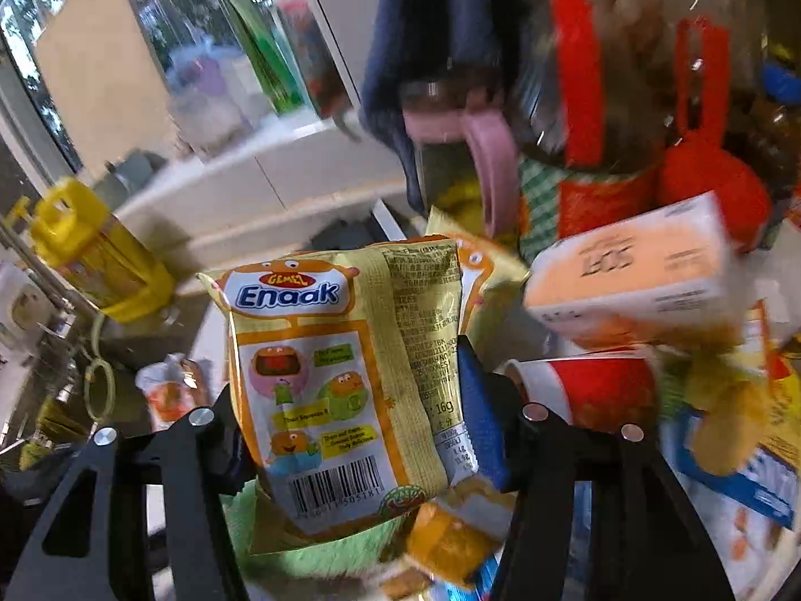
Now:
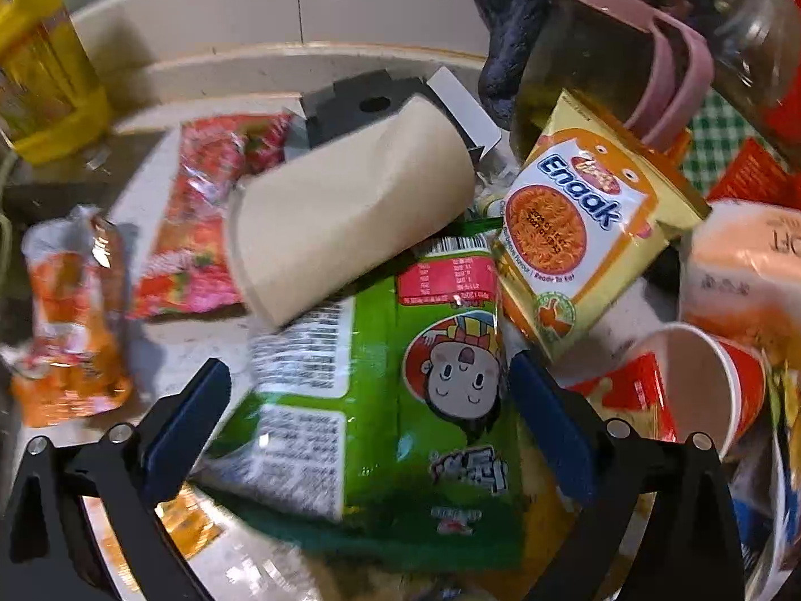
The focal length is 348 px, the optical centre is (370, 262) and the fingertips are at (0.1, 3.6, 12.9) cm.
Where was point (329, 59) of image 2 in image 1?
[305, 218]
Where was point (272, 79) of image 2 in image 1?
[274, 240]
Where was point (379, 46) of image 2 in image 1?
[334, 196]
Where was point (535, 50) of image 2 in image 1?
[419, 172]
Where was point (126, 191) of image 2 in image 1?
[197, 338]
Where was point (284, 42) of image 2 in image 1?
[272, 212]
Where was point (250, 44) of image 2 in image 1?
[251, 219]
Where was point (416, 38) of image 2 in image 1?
[355, 183]
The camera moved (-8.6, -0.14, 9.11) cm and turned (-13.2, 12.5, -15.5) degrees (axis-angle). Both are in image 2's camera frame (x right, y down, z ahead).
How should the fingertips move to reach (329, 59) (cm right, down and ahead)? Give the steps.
In image 1: (305, 218)
Lens distortion: significant, but it mostly cancels in the depth
Corrected for the turn = (305, 218) rotated by (13.2, -12.5, 15.5) degrees = (243, 98)
Disparity in x = 243 - 329 = -86 px
Pixels from centre = 243 - 370 = -127 px
Depth = (focal length · move right - pixels from centre · move ahead) / disparity = (348 · (-8.6) - (-127) · 9.11) / (-86) = (-2992.8 - (-1156.97)) / (-86) = -1835.83 / (-86) = 21.3 cm
Right of the camera ≈ -2.8 cm
Down from the camera ≈ -14.2 cm
Offset = (right, down, depth) - fingertips = (-2.8, -14.2, 21.3) - (0.1, 3.6, 12.9) = (-2.9, -17.8, 8.4) cm
Between the fingers? no
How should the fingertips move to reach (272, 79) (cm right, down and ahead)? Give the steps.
In image 1: (274, 240)
Lens distortion: too large to triangulate
Depth by eye ≈ 23.9 cm
Right of the camera ≈ -7.7 cm
Down from the camera ≈ -14.3 cm
Offset = (right, down, depth) - fingertips = (-7.7, -14.3, 23.9) - (0.1, 3.6, 12.9) = (-7.8, -17.9, 11.0) cm
Between the fingers? no
